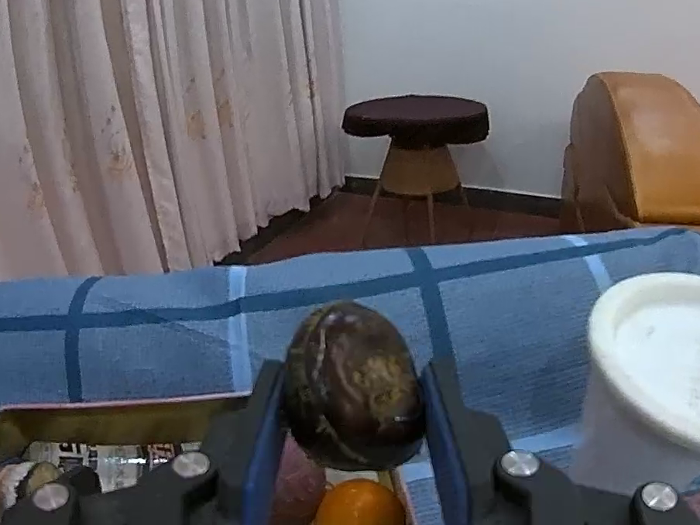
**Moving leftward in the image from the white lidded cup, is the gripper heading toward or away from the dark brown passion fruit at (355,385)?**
toward

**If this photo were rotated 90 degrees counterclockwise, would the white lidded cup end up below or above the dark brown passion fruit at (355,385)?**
above

